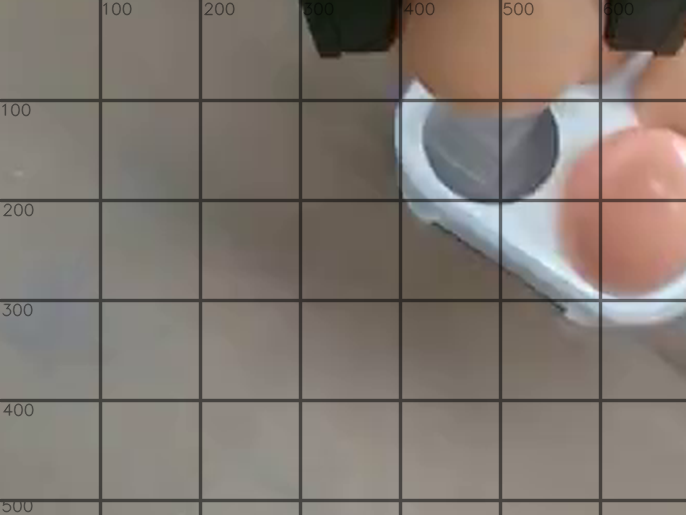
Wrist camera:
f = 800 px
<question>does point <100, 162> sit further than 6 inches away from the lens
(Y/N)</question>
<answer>Y</answer>
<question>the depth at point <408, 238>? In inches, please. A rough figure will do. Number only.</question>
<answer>10</answer>
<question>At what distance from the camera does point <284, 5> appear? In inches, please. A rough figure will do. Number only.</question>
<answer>11</answer>
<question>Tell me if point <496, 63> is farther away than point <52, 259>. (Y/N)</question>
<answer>N</answer>
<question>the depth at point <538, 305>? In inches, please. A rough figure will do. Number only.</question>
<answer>10</answer>
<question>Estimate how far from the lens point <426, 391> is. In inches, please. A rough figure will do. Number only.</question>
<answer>10</answer>
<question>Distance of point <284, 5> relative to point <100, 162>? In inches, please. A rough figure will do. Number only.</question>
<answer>3</answer>
